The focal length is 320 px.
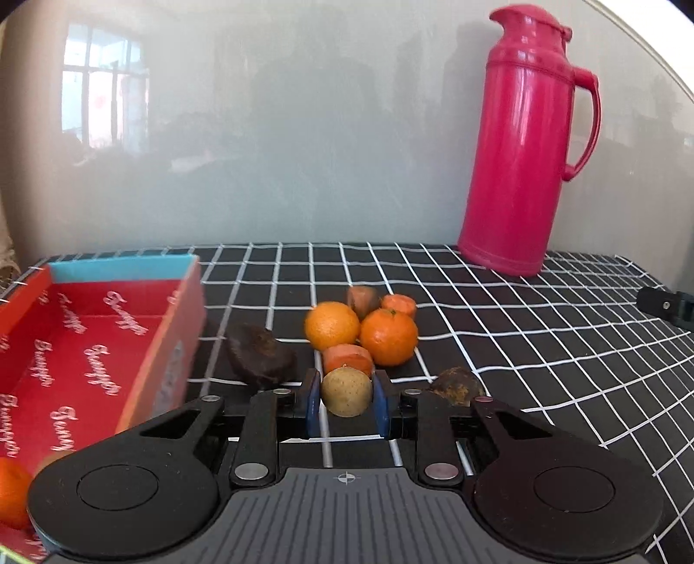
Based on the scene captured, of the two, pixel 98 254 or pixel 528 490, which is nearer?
pixel 528 490

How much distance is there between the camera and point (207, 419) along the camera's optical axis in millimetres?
79

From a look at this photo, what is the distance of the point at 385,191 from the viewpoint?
43.9 centimetres

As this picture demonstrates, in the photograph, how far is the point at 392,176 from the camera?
42.9cm

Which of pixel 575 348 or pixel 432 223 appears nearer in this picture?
pixel 575 348

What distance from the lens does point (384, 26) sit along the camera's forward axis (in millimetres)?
316

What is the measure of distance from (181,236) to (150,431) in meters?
0.42

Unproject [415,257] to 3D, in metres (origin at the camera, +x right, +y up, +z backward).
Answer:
(0.088, 0.054, -0.411)

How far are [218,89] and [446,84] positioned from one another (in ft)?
1.02

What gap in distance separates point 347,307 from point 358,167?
0.851 feet

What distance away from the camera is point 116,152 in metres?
0.34

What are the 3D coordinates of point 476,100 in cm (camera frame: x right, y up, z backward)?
(19.0, 29.0, -38.1)

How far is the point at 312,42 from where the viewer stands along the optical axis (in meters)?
0.32

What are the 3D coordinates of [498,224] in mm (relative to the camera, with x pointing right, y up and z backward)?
(194, 96, -377)

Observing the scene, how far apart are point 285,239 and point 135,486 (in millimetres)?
425

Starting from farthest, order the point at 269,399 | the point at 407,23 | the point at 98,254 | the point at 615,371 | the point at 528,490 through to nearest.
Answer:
1. the point at 98,254
2. the point at 407,23
3. the point at 615,371
4. the point at 269,399
5. the point at 528,490

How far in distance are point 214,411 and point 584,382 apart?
0.28 m

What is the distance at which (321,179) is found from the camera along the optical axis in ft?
1.37

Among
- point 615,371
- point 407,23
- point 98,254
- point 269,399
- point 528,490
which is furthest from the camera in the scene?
point 98,254

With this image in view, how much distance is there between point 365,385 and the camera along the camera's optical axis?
0.12 metres

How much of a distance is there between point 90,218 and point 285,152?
0.33 m

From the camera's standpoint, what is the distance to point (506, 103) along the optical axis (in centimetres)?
30.8

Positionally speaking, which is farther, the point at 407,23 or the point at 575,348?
the point at 407,23
